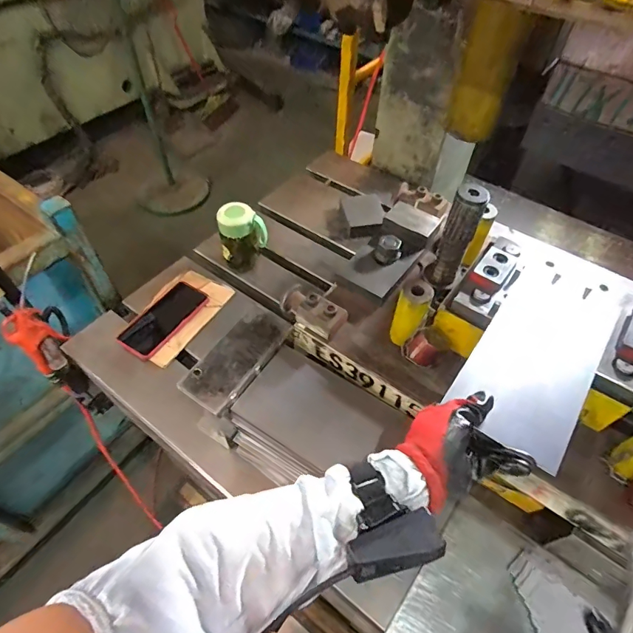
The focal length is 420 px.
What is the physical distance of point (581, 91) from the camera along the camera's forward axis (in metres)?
0.31

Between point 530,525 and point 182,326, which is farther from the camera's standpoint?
point 182,326

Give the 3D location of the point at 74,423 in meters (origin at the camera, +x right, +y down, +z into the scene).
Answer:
(-0.724, 0.320, 1.236)

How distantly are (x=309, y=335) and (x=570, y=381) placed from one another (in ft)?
1.07

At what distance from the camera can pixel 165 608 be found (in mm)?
252

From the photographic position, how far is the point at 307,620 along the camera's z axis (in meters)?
1.12

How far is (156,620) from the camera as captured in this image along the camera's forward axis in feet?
0.80

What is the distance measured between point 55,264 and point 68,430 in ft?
1.86

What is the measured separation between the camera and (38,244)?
2.810ft

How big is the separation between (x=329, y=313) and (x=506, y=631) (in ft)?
1.46

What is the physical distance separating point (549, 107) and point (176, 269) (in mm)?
703

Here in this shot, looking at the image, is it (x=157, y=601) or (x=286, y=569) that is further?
(x=286, y=569)

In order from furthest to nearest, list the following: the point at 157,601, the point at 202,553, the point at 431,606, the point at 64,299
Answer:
the point at 64,299, the point at 431,606, the point at 202,553, the point at 157,601

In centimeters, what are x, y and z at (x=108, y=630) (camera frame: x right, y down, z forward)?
(-11.4, 17.3, 22.4)

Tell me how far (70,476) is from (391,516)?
1.43 meters

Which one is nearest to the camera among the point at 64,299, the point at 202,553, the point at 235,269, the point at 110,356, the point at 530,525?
the point at 202,553

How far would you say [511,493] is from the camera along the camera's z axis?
21.69 inches

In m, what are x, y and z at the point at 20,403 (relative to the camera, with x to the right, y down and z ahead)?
(-0.750, 0.221, 1.050)

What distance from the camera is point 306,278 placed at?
915 mm

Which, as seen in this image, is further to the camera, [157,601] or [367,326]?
[367,326]

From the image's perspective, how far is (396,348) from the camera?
56.8 centimetres

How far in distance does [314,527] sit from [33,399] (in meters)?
1.06

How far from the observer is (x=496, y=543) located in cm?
55.1
